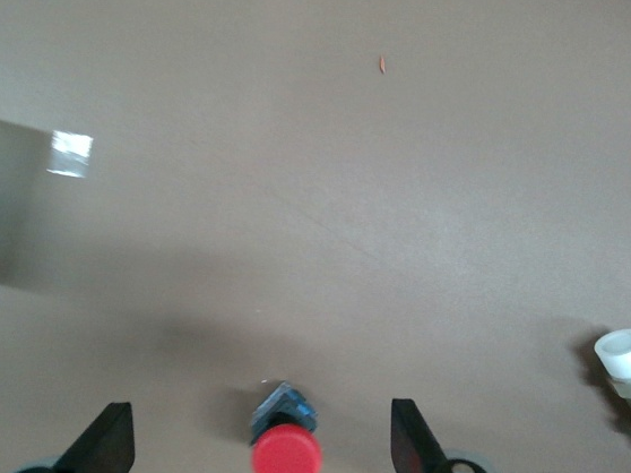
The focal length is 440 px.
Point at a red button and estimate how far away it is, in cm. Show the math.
Pixel: (286, 452)
Opposite edges: (252, 459), (321, 459)
Apparent span = 321 - 252 = 69 px
Real span ≈ 3.8 cm
Depth = focal length × real span / apparent span = 440 × 3.8 / 69 = 24.2 cm
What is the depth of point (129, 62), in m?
0.31
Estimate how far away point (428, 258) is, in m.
0.32
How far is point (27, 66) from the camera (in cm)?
30.2
